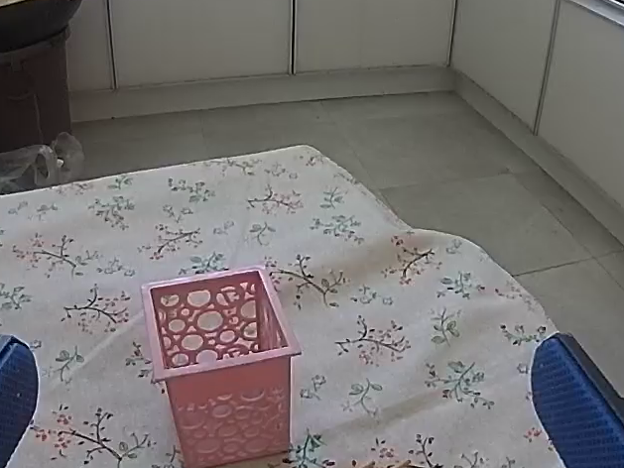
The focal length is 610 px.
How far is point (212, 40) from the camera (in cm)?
131.7
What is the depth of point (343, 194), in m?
0.616
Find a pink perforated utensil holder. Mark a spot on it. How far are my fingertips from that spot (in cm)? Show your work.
Where the fingertips would meet: pixel (286, 333), depth ~ 13.1 cm
Pink perforated utensil holder: pixel (218, 337), depth ~ 37.6 cm
Forward = object depth - fingertip depth = 37.6 - 13.1 = 24.5 cm
Right of the fingertips ~ -4.3 cm
Down from the fingertips ~ 6.9 cm
Straight-line distance = sqrt(forward**2 + right**2 + down**2) = sqrt(24.5**2 + (-4.3)**2 + 6.9**2) = 25.8 cm
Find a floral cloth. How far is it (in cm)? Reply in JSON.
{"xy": [428, 314], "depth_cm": 47.3}
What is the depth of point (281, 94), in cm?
143.1
